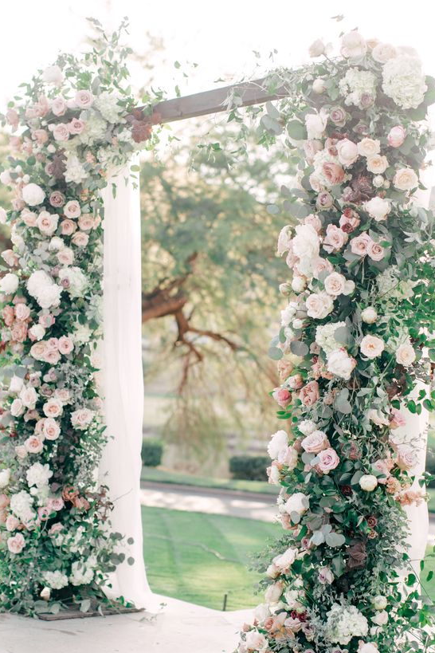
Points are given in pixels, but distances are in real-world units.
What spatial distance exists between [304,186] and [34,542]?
2.49m

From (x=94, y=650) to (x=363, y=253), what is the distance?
2.22 m

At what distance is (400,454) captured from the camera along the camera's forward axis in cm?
356

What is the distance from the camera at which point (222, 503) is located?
1384 cm

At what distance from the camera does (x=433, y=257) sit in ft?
11.4

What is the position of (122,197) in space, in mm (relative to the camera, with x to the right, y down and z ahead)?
(-504, -683, 5191)

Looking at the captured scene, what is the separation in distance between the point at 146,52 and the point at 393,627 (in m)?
12.3

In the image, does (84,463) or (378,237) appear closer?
(378,237)

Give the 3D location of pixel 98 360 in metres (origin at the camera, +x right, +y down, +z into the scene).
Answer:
(-0.63, 0.18, 5.18)

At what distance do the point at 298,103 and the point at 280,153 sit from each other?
0.33 m

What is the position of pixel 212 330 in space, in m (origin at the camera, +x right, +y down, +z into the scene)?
(-0.08, 0.06, 15.39)

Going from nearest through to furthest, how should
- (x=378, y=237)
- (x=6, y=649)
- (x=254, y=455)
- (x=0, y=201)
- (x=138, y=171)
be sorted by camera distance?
(x=378, y=237) < (x=6, y=649) < (x=138, y=171) < (x=0, y=201) < (x=254, y=455)

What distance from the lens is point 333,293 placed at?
3.48 metres

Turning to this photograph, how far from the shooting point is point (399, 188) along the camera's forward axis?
3.48m

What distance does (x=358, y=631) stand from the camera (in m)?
3.35

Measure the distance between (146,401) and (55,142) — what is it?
2258 centimetres

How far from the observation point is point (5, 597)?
16.6ft

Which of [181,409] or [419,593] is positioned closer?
[419,593]

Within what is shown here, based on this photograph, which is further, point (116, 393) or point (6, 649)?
point (116, 393)

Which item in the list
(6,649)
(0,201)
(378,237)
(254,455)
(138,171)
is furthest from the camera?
(254,455)

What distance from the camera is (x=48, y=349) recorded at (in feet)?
16.5

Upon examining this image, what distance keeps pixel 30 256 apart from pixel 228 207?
359 inches

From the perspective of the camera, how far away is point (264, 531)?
10.7 m
